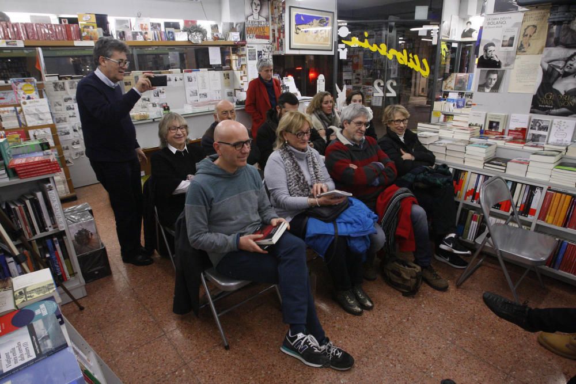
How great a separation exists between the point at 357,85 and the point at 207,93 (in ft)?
9.95

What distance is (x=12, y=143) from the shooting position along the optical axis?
3654 millimetres

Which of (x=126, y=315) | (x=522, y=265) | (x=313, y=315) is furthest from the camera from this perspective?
(x=522, y=265)

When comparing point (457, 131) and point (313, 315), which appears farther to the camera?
point (457, 131)

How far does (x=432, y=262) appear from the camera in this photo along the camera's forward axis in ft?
10.00

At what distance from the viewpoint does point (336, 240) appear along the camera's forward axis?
226 cm

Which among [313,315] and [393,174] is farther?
[393,174]

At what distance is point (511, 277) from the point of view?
2.80 meters

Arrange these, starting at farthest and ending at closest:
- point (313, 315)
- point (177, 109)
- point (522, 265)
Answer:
1. point (177, 109)
2. point (522, 265)
3. point (313, 315)

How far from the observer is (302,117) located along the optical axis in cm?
245

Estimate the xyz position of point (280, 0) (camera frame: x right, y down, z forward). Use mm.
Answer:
(-142, -3481, 6203)

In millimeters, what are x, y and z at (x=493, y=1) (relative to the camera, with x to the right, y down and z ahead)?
(1935, -1792, 3203)

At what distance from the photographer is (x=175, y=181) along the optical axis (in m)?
2.63

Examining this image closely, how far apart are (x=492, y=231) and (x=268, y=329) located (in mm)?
1745

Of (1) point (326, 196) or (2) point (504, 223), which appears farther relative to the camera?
(2) point (504, 223)

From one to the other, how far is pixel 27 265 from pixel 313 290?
6.42ft

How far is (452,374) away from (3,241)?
265 cm

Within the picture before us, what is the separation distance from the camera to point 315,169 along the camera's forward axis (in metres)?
2.59

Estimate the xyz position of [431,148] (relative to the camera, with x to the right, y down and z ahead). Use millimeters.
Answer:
(1418, -432, 3363)

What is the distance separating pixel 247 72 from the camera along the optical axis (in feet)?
19.6

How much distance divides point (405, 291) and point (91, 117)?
275 cm

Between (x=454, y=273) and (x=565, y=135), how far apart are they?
1.51 meters

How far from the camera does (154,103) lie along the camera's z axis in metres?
5.21
